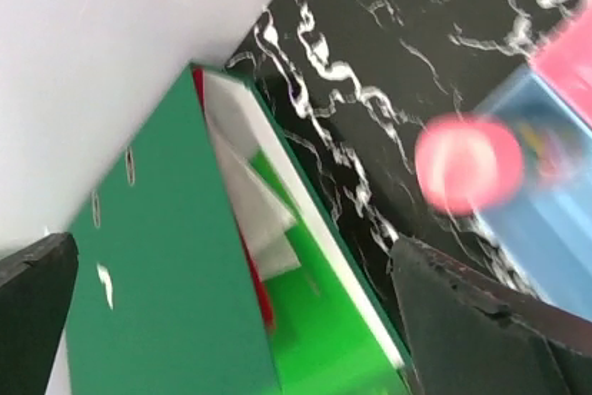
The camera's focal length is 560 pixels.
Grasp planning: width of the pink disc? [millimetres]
49

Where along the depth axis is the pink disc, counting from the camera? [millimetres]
255

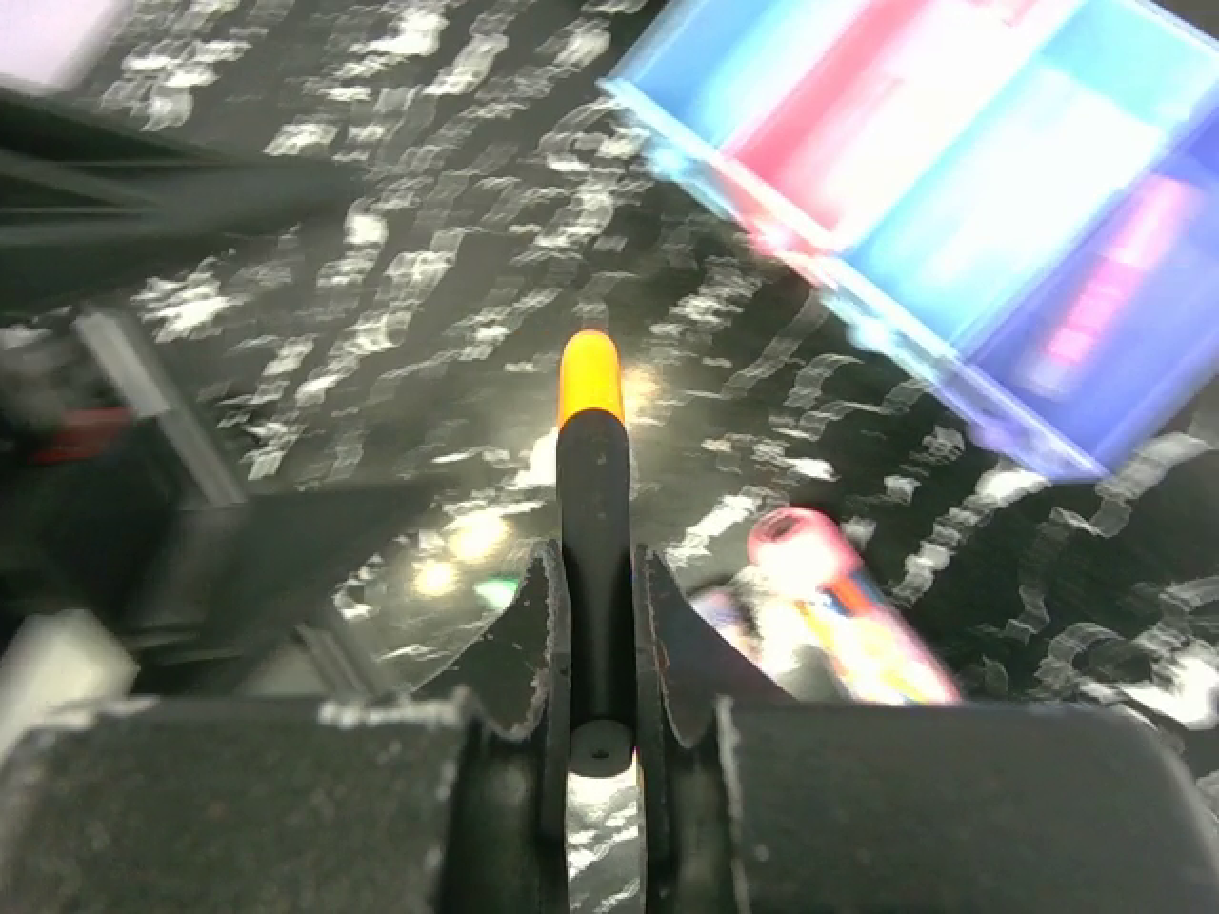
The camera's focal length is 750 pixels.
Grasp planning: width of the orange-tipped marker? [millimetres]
13

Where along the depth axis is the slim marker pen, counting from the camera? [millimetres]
136

